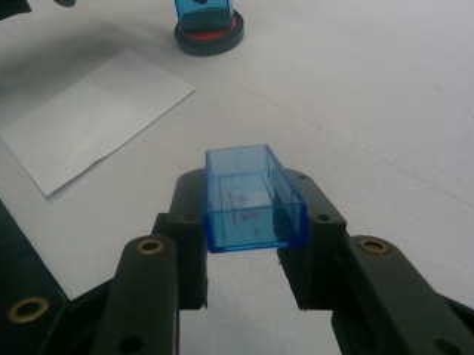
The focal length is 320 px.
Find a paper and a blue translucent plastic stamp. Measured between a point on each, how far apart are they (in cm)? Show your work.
Paper: pixel (92, 119), depth ≈ 27.7 cm
Blue translucent plastic stamp: pixel (209, 27), depth ≈ 29.9 cm
Offset across the image ≈ 13.5 cm
Depth offset = 29.9 - 27.7 = 2.2 cm
Total distance = √(offset across the image² + depth offset²) = √(13.5² + 2.2²) = 13.7 cm
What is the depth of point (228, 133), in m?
0.246
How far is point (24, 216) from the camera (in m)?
0.228
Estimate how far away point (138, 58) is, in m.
0.319
